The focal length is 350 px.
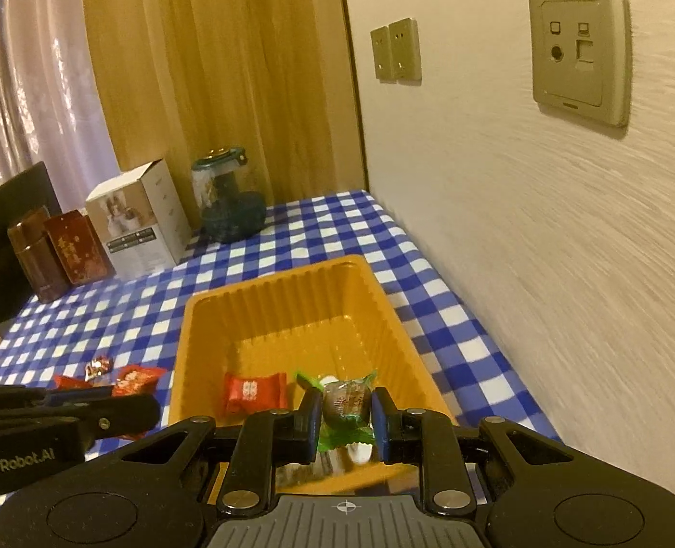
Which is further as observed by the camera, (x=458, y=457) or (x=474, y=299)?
(x=474, y=299)

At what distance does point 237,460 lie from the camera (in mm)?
66

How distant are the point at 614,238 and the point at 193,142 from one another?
705 millimetres

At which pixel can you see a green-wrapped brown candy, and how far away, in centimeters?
(347, 400), 12.8 centimeters

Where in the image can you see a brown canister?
[34, 256]

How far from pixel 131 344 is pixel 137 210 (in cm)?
24.1

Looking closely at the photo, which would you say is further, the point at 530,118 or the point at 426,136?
the point at 426,136

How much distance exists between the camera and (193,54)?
0.56 metres

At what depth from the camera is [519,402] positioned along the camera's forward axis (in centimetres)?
28.8

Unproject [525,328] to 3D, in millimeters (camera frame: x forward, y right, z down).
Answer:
(300, 175, 47)

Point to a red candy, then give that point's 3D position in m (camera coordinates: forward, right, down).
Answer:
[253, 391], at (0.320, -0.080, 0.110)

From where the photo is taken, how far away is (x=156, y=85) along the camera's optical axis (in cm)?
57.1

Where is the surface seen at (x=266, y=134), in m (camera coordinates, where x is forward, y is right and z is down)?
(0.680, -0.142, -0.283)

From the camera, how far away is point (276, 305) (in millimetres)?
419

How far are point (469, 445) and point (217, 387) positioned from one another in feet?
1.04

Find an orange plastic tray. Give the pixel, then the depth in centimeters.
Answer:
(270, 304), 41.7 centimeters

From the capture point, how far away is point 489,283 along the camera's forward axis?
35.6cm

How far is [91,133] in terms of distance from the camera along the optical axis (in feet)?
4.08

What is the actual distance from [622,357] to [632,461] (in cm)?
7.8

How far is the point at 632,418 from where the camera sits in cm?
16.6

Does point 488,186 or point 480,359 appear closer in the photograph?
point 488,186
